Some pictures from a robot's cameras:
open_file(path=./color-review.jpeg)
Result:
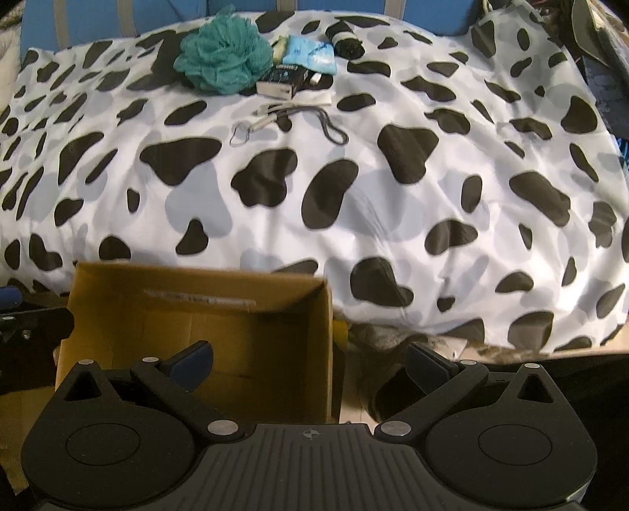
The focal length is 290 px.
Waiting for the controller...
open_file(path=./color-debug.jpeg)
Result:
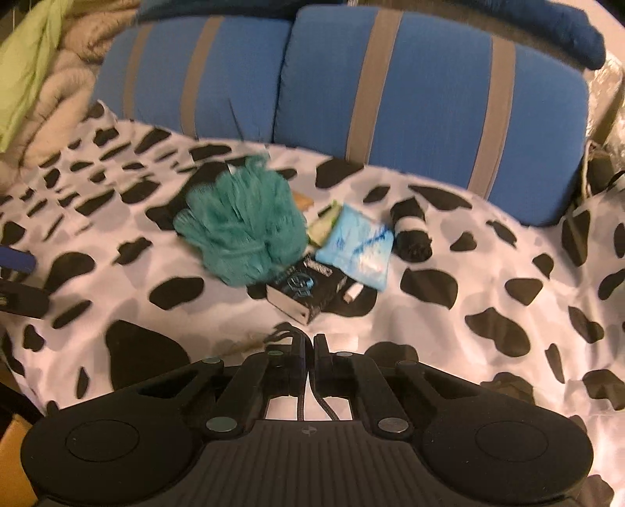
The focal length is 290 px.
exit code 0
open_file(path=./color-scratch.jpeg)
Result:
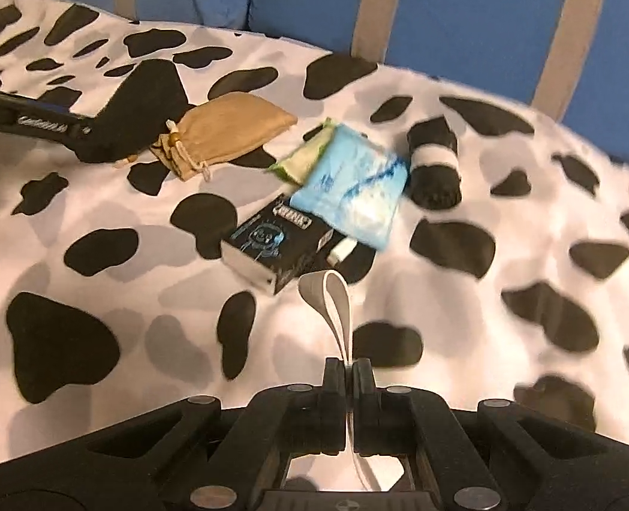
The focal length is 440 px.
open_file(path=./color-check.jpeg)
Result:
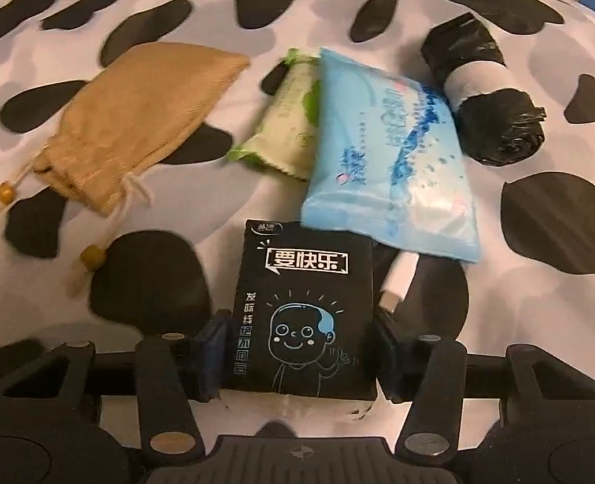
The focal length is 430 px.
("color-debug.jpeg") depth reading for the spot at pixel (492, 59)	31.3 cm
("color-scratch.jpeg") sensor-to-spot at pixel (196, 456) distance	7.3 cm
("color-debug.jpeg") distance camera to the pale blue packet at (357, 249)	31.6 cm
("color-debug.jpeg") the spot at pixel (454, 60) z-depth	34.1 cm
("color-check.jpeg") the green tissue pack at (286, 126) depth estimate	21.0 cm
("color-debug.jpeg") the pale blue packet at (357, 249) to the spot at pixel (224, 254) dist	14.1 cm
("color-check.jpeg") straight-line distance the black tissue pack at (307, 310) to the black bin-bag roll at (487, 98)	15.3 cm
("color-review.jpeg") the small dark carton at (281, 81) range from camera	31.9 cm
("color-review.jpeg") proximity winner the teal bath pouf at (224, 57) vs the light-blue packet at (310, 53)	the teal bath pouf
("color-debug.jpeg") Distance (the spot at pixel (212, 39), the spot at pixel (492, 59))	55.4 cm
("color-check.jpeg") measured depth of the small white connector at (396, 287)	17.6 cm
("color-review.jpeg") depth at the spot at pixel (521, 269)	26.9 cm
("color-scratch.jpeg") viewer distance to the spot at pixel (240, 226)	31.9 cm
